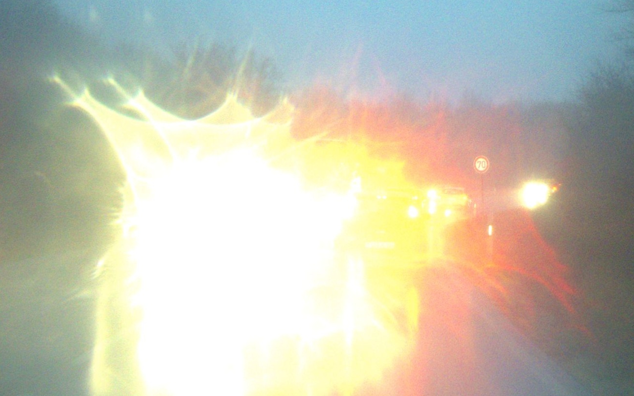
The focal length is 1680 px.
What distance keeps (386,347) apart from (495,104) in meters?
45.4

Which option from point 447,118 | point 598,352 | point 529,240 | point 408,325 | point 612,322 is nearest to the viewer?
point 598,352

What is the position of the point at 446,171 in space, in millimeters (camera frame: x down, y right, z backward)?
(-1144, 5673, -73447)

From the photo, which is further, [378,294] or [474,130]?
[474,130]

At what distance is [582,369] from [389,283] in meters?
13.9

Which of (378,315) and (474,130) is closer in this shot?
(378,315)

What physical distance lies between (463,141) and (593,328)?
55.2 m

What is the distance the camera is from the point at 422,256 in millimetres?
28695

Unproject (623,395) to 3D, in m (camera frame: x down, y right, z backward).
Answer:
(1.50, 2.34, -12.74)

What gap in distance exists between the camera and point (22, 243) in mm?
15125

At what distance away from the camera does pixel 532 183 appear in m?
72.9

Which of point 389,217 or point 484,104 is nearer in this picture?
point 389,217

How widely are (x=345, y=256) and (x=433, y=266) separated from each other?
1.51m

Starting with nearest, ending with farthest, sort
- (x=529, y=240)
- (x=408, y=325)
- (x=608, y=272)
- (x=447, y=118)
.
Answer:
(x=408, y=325) → (x=608, y=272) → (x=529, y=240) → (x=447, y=118)

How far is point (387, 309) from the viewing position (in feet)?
94.0

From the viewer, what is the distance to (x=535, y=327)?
18.4 m

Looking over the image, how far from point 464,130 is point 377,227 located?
44.9m

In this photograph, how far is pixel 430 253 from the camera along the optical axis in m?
28.5

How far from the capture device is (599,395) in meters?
12.7

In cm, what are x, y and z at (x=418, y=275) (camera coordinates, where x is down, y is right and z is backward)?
(132, 174, -2855)

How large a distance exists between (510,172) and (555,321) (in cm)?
5393

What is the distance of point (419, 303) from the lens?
93.7ft

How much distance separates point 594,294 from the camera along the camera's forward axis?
71.0ft
